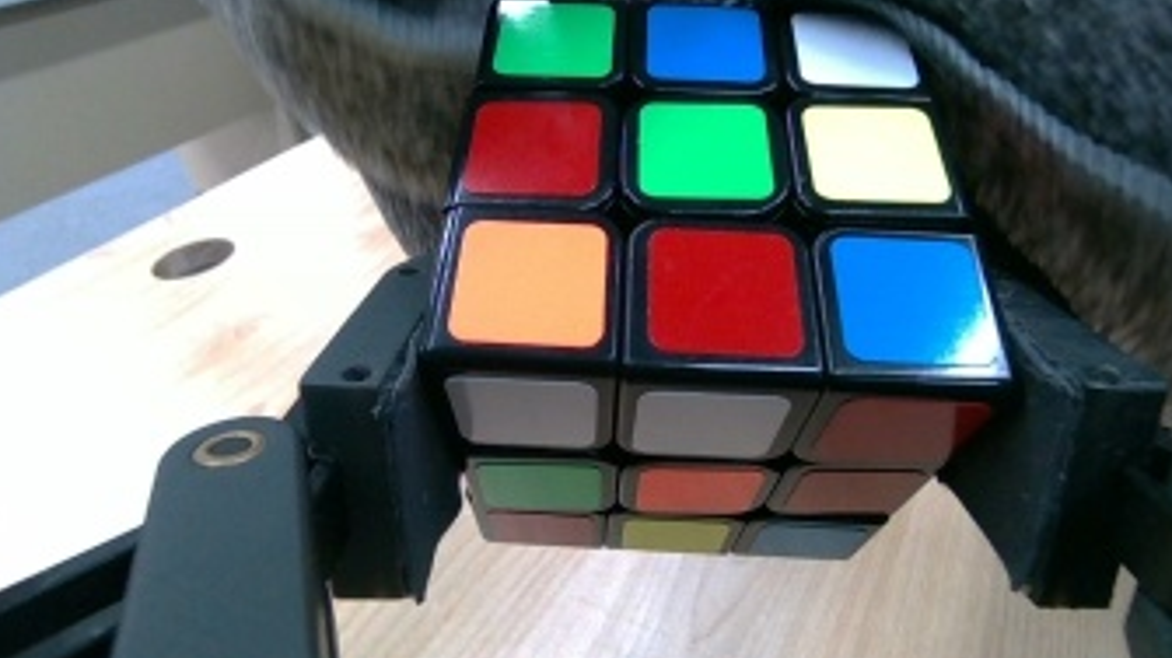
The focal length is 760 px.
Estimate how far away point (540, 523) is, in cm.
10.8
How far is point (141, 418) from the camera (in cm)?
34.6
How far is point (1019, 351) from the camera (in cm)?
7.7
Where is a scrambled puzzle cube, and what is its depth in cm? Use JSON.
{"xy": [718, 362], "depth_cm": 7.5}
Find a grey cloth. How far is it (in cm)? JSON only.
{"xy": [1124, 19], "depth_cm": 9.9}
